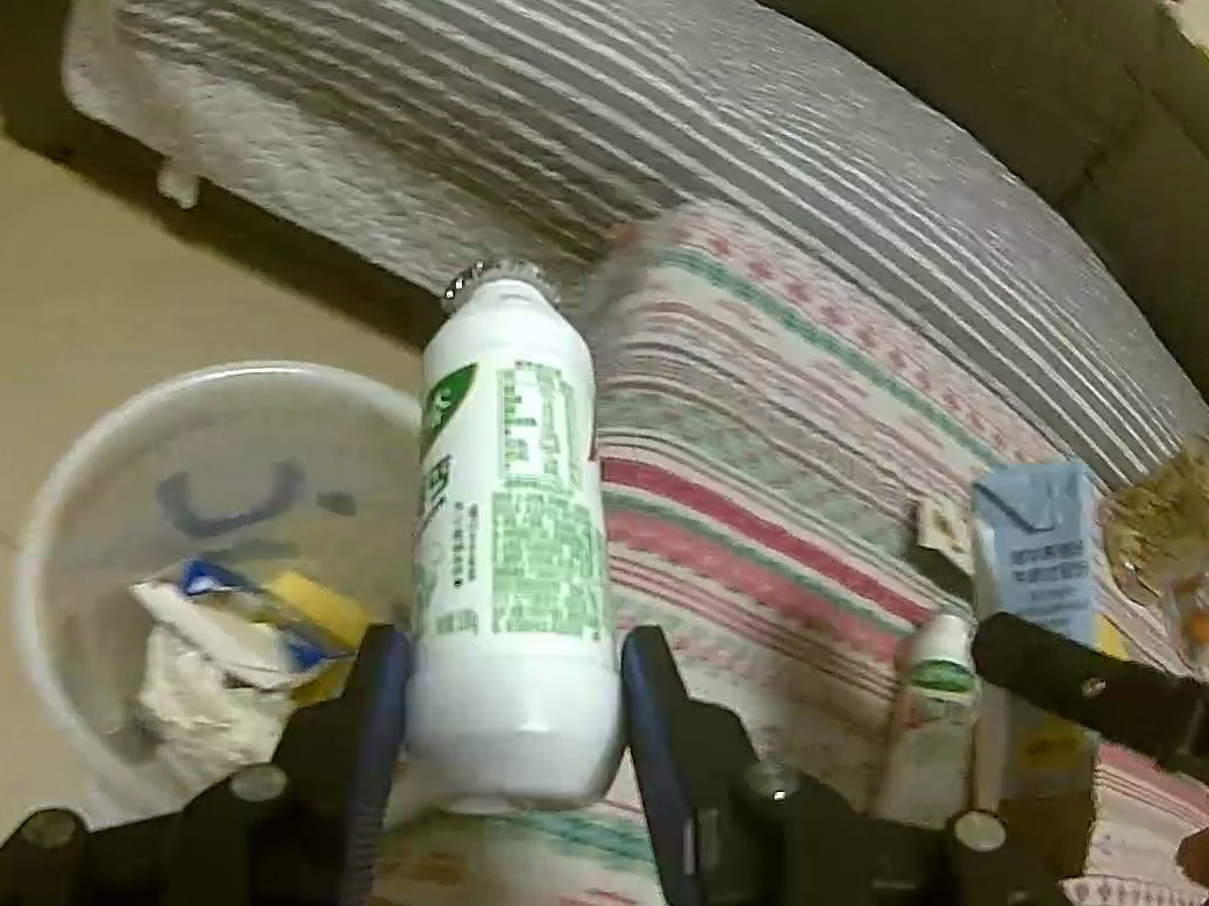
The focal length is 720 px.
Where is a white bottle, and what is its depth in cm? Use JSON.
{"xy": [513, 696], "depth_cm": 10.3}
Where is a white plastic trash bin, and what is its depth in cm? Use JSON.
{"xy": [261, 470], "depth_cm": 31.9}
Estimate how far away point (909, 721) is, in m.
0.254
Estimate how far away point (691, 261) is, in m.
0.387
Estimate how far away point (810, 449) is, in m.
0.344
